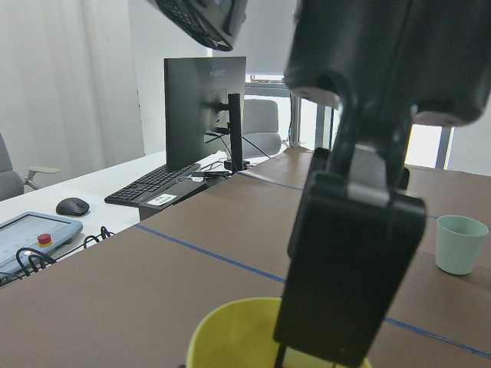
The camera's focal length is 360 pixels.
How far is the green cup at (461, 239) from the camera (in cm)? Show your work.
Real span ~ 10.0 cm
Opposite edges: (459, 274), (463, 217)
Span in pixels = sqrt((463 - 459)**2 + (274 - 217)**2) = 57 px
Distance from the camera = focal length * real span / span in pixels = 360 * 10.0 / 57 = 63.2 cm
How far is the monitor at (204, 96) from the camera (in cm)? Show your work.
Real span ~ 31.4 cm
Opposite edges: (204, 57), (206, 155)
Span in pixels = sqrt((206 - 204)**2 + (155 - 57)**2) = 98 px
Distance from the camera = focal length * real span / span in pixels = 360 * 31.4 / 98 = 115.3 cm
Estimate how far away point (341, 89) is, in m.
0.122
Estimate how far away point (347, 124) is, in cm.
12.0
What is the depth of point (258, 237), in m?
0.743
